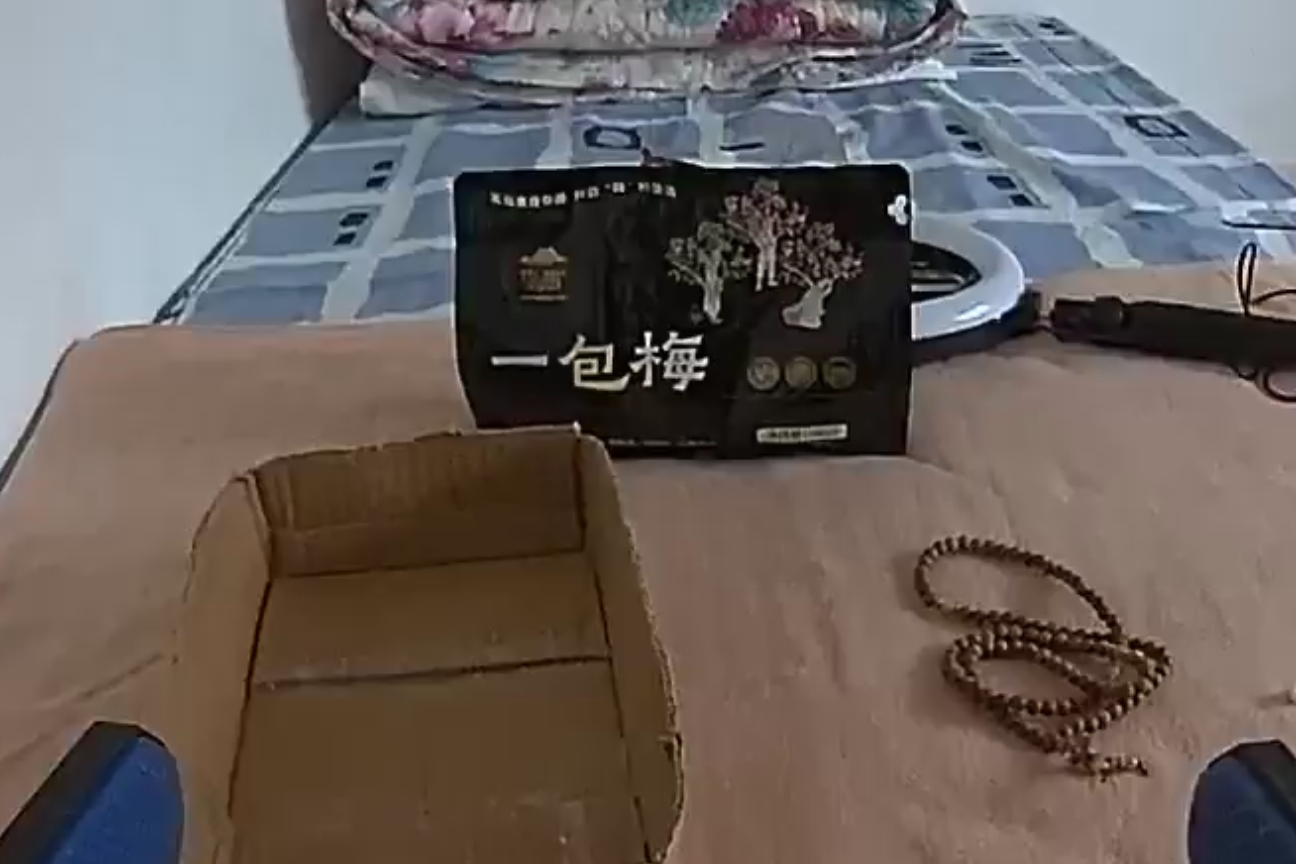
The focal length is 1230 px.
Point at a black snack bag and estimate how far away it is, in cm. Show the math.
Pixel: (728, 312)
Opposite edges: (454, 309), (908, 309)
Apparent size = 908 − 454 = 454 px
Physical size ≈ 23.4 cm
Distance from the camera = focal length × physical size ÷ apparent size = 1230 × 23.4 ÷ 454 = 63.4 cm
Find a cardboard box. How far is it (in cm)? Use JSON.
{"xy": [421, 732], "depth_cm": 46.0}
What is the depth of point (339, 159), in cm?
122.8
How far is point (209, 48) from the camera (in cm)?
102.6
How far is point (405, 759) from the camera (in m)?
0.446
